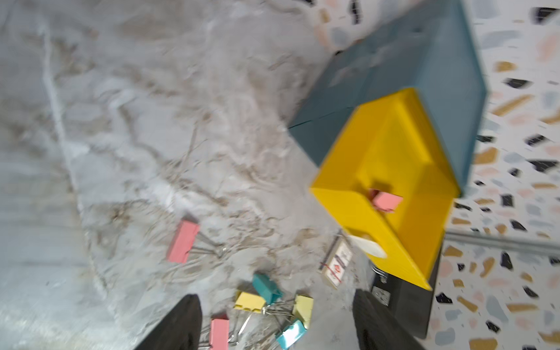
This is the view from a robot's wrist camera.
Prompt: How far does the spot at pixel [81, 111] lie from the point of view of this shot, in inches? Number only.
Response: 9.8

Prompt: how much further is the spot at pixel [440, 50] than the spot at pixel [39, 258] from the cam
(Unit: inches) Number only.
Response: 1.5

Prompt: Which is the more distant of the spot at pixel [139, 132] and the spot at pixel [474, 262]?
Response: spot at pixel [474, 262]

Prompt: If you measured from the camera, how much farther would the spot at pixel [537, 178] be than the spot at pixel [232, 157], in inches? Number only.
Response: 5.0

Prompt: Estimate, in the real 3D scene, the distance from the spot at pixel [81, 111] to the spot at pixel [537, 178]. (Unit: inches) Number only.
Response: 31.8

